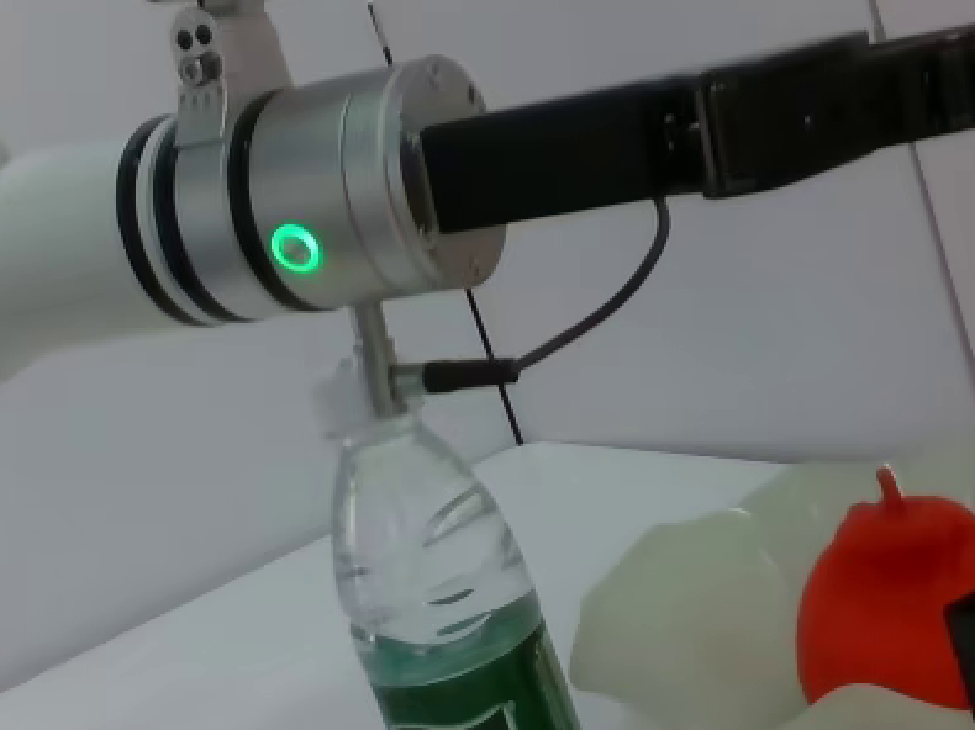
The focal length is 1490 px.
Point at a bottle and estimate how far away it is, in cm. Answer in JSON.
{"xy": [457, 657], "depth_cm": 44.9}
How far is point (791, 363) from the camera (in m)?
0.78
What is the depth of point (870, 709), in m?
0.41
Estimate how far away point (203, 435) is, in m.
0.94
